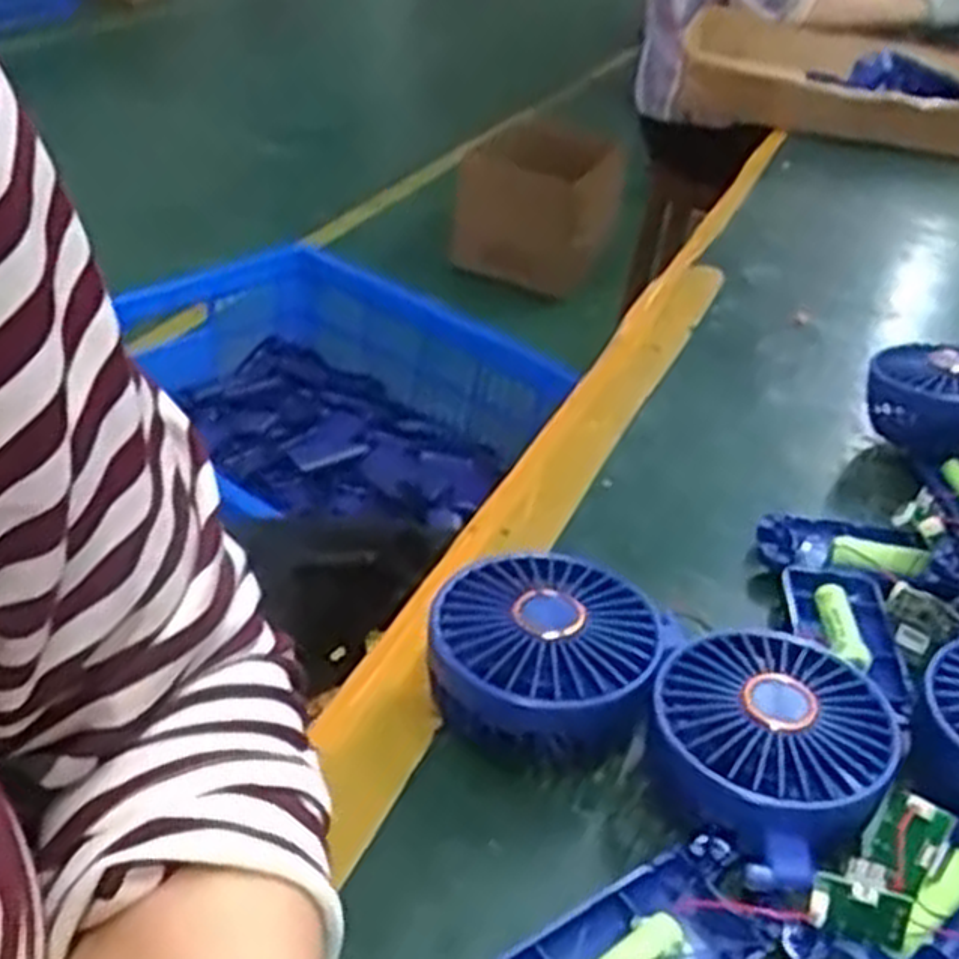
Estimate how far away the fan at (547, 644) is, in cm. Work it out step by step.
Edge pixels: (428, 653), (666, 653)
Real span ≈ 9.0 cm
Apparent span = 666 - 428 = 238 px
Focal length ≈ 1150 px
Distance = focal length × real span / apparent span = 1150 × 9.0 / 238 = 43.5 cm
